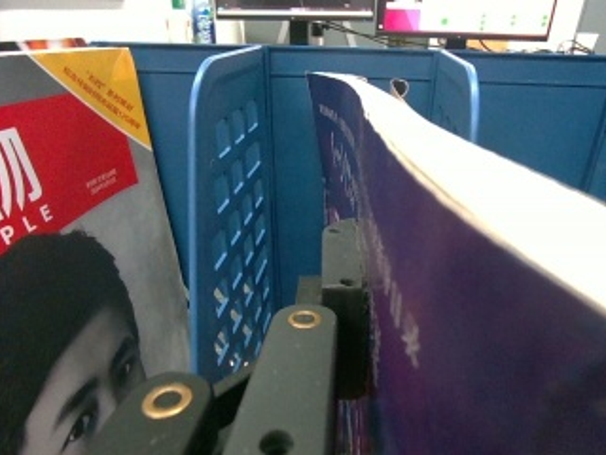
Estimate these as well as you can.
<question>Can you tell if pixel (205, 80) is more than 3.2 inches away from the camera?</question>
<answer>yes</answer>
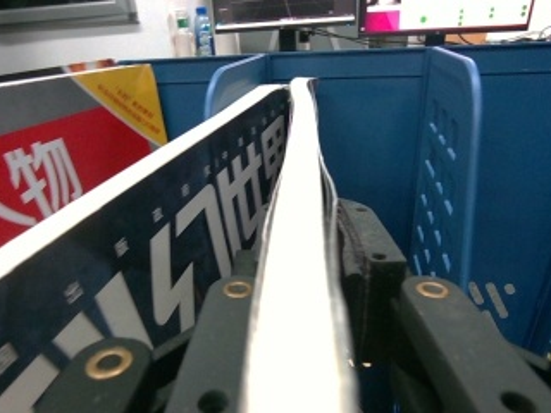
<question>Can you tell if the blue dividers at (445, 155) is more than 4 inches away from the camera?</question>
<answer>yes</answer>
